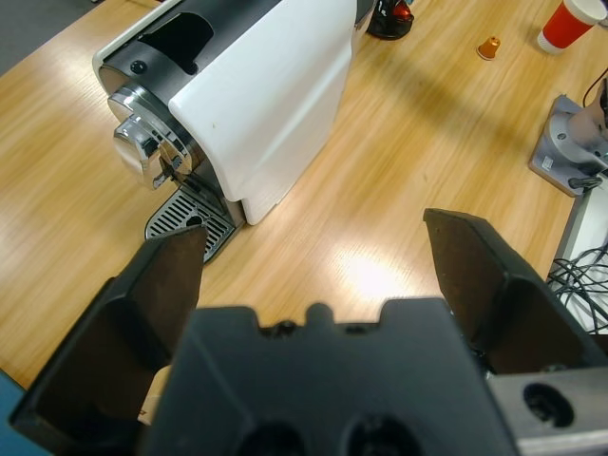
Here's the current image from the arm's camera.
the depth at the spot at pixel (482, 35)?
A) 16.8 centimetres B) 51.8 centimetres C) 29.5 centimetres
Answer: B) 51.8 centimetres
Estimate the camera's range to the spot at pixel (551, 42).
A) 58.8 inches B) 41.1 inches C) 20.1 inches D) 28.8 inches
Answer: C) 20.1 inches
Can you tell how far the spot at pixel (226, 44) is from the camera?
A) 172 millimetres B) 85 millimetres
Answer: A) 172 millimetres
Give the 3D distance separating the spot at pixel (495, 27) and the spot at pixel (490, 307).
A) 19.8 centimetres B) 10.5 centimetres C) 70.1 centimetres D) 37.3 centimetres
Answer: C) 70.1 centimetres
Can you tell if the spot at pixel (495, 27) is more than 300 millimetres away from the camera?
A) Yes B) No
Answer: A) Yes
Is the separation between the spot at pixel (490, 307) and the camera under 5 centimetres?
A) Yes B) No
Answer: B) No
